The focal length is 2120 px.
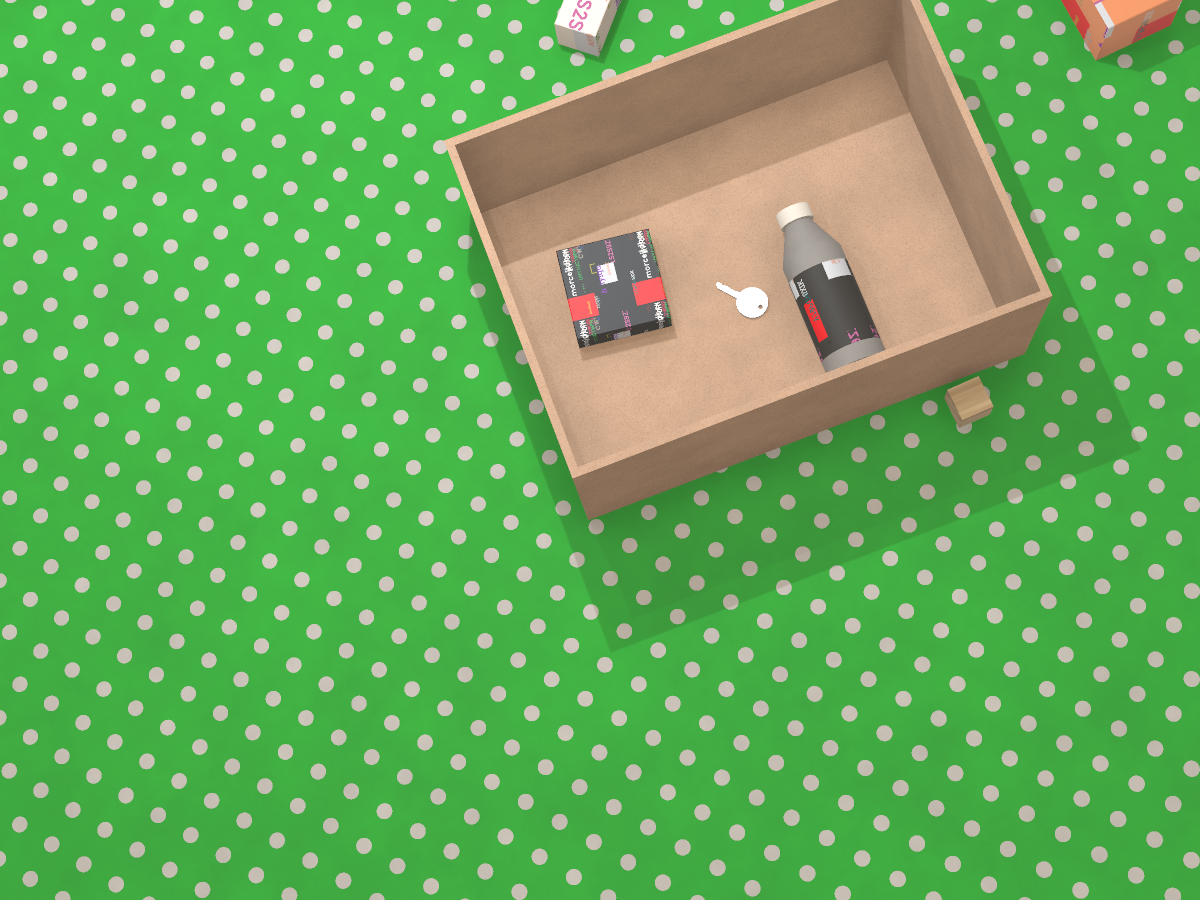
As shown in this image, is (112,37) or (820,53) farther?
(112,37)

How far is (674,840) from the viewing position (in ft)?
5.72

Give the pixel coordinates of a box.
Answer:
(614, 288)

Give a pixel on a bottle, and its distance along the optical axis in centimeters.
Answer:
(826, 291), 178.1 centimeters

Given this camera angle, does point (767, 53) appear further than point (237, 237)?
No

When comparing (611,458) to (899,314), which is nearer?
(611,458)

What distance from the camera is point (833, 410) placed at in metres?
1.75

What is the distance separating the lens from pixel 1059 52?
73.79 inches

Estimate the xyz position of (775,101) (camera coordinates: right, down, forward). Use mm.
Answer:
(156, -309, 1878)

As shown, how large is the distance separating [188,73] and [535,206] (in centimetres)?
34.6

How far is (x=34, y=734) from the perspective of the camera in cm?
179.9

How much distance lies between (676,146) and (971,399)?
0.35m

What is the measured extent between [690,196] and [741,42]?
179 mm

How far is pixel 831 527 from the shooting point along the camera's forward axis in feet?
5.88

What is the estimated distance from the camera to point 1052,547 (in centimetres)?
177.7

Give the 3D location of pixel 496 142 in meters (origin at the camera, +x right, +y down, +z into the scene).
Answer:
(-0.085, -0.252, 1.737)

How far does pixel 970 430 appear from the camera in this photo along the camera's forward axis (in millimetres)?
1804

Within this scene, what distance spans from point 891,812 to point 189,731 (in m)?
0.59

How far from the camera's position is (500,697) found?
1780 millimetres
